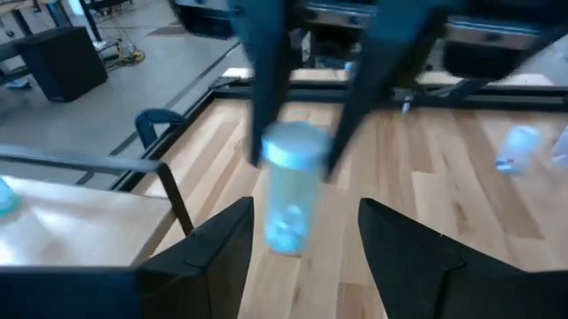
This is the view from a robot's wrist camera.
Which direction, left or right, aligns the end effector with the small bottle near (519, 145)?

right

Distance from the jaw tips to the small bottle near (519, 145) along the approach axis? A rough figure will do.

approximately 27 centimeters

